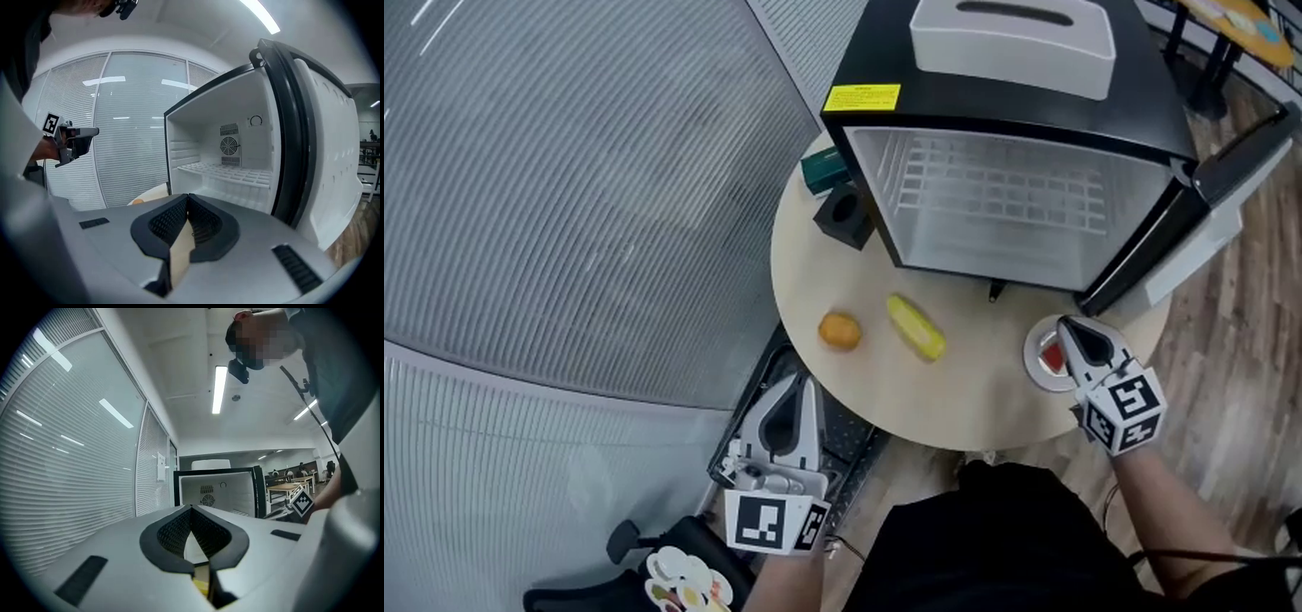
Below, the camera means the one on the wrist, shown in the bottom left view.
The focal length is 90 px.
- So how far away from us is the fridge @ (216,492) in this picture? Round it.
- Roughly 58 centimetres.
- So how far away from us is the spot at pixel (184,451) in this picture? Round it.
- Roughly 301 centimetres.
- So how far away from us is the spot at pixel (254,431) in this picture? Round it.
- Roughly 297 centimetres.
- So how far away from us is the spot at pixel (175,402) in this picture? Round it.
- Roughly 229 centimetres.
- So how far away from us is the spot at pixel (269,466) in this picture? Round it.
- Roughly 358 centimetres.
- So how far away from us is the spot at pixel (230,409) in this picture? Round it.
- Roughly 254 centimetres.
